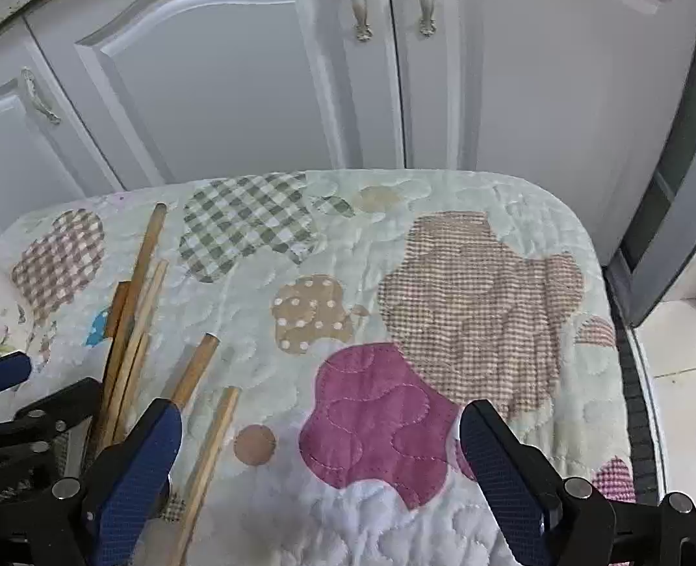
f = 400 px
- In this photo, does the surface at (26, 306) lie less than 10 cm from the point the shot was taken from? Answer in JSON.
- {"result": false}
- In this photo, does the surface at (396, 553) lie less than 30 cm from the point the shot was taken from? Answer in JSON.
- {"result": true}
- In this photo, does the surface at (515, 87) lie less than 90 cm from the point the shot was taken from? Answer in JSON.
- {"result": true}
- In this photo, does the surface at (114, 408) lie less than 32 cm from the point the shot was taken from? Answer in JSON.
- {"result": true}
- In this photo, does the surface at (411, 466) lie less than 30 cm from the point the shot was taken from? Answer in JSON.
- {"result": true}
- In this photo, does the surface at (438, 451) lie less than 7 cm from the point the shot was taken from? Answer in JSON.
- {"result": false}
